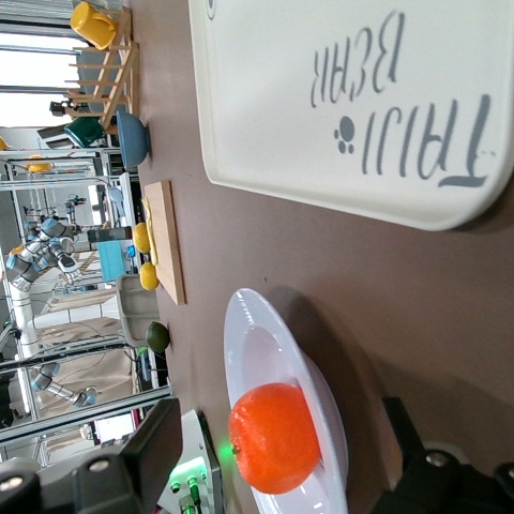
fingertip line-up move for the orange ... left by 1.0 cm, down by 6.5 cm
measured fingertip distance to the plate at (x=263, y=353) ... 18.6 cm
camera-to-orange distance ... 26.6 cm
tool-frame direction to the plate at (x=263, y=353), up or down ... down
